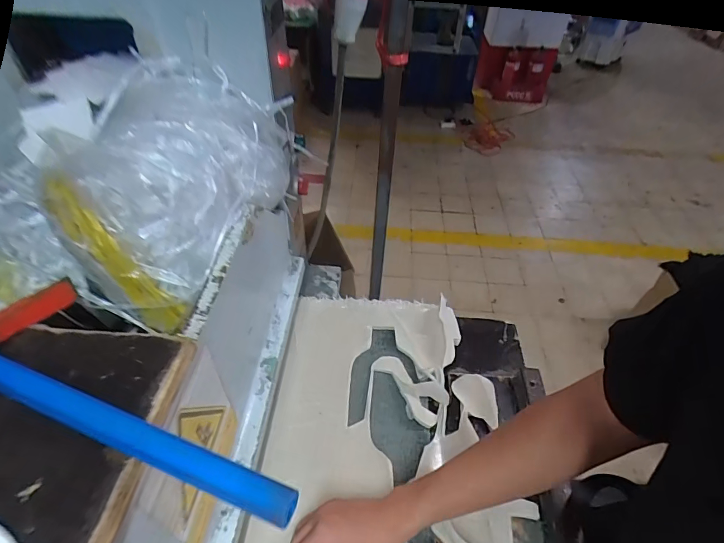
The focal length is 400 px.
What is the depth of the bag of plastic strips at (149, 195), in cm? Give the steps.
Edge pixels: (244, 94), (91, 283)
Physical span ≈ 26.7 cm
Span in pixels = √((244 - 91)² + (283 - 94)²) = 243 px
Depth = focal length × physical span / span in pixels = 400 × 26.7 / 243 = 44.0 cm
